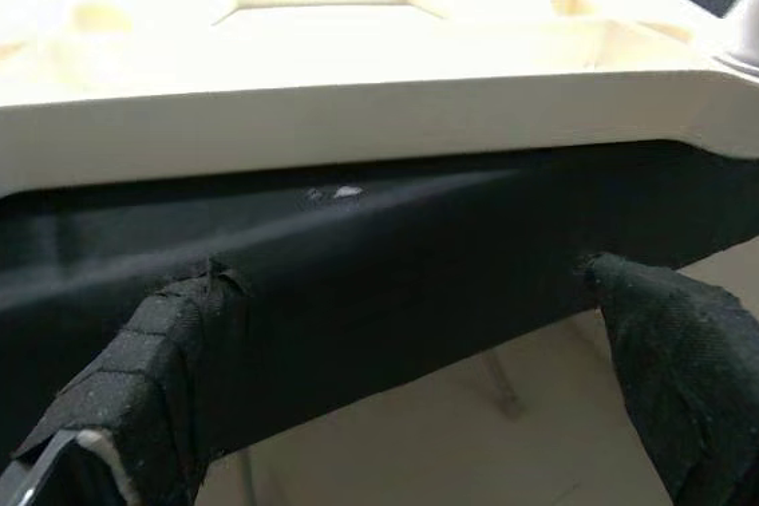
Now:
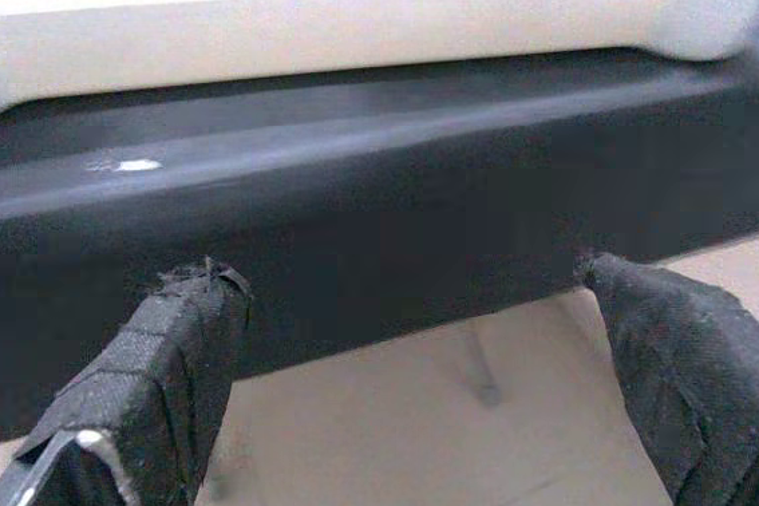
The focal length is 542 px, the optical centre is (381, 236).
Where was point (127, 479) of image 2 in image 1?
on the gripper
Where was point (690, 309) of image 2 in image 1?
on the gripper
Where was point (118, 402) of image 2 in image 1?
on the gripper
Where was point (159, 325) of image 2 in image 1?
on the gripper
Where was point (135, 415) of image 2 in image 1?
on the gripper
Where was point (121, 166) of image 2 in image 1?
moved
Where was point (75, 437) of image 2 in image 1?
on the gripper
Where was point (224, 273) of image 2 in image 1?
on the gripper
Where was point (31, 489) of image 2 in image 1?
on the gripper
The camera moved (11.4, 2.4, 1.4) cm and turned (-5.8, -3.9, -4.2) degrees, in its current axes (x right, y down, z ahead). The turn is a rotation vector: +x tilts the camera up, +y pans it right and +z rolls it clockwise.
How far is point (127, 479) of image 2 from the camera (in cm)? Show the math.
Match in image 1: it moves with the camera, so can't triangulate
Depth ≈ 6.3 cm
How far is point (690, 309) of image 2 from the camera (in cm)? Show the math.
Match in image 1: it moves with the camera, so can't triangulate
Depth ≈ 7.7 cm
